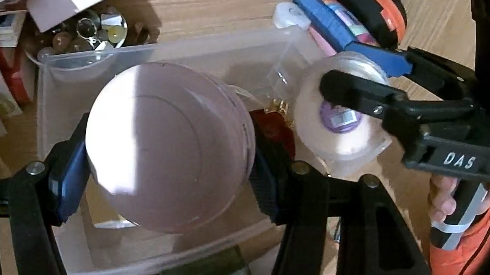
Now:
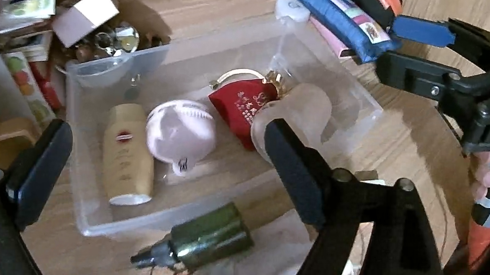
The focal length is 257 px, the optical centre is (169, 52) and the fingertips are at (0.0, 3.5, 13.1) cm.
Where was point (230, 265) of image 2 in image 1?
out of view
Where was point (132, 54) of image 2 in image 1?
[119, 49]
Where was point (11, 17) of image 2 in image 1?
out of view
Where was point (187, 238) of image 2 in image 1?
out of view
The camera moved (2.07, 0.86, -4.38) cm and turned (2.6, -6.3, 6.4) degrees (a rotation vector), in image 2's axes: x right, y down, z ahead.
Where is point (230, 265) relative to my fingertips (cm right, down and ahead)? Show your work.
Match in image 1: out of view, so can't triangulate
Depth: about 15.0 cm
Right of the camera: about 5.0 cm
Down from the camera: about 17.3 cm
Offset = (right, down, depth) - fingertips = (5.0, 17.3, 15.0) - (0.0, 3.5, 13.1) = (5.0, 13.8, 1.9) cm
Between the fingers? no
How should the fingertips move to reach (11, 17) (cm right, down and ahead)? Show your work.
Match in image 1: out of view, so can't triangulate
Depth: about 20.1 cm
Right of the camera: about -14.3 cm
Down from the camera: about -3.2 cm
Offset = (right, down, depth) - fingertips = (-14.3, -3.2, 20.1) - (0.0, 3.5, 13.1) = (-14.3, -6.7, 7.0) cm
Between the fingers? no
